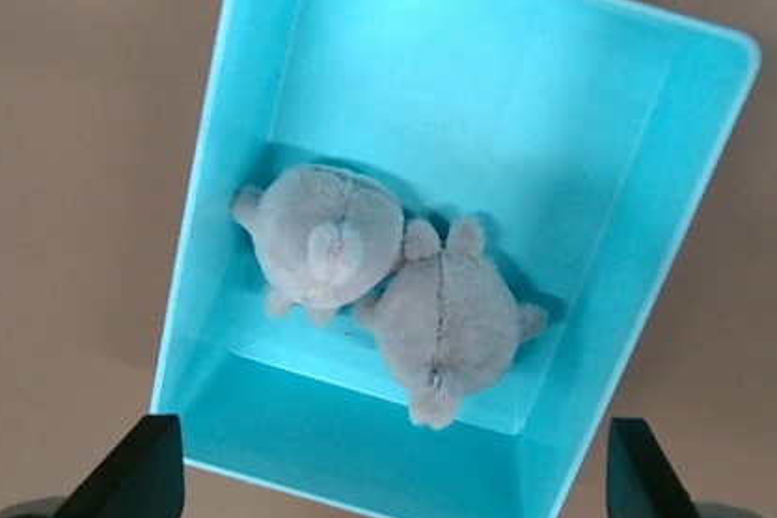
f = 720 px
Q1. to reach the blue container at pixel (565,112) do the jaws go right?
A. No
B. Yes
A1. B.

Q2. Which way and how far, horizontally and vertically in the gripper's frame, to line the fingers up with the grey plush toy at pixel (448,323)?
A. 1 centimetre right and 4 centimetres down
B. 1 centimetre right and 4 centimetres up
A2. A.

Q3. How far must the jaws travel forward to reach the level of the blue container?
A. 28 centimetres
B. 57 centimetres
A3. A.

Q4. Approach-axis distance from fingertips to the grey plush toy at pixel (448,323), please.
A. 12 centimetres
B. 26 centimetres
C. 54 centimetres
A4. B.

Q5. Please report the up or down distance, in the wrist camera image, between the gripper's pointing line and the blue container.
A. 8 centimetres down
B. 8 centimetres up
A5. B.

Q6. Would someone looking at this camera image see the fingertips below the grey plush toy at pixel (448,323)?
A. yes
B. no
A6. A.

